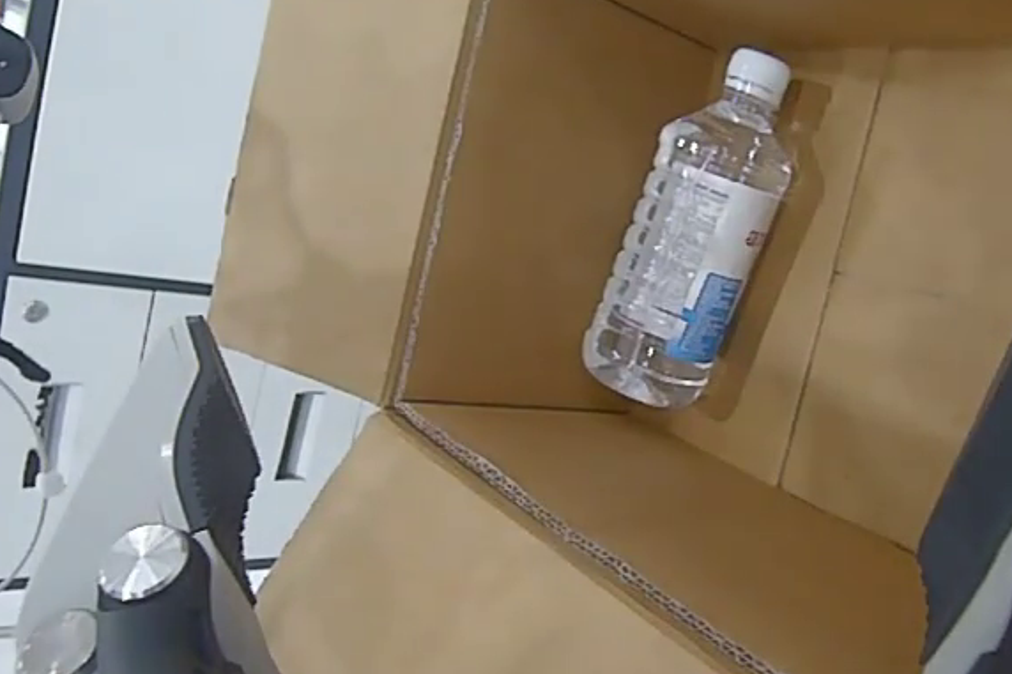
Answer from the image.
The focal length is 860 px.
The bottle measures 0.063 meters across.
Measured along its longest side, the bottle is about 0.180 meters.
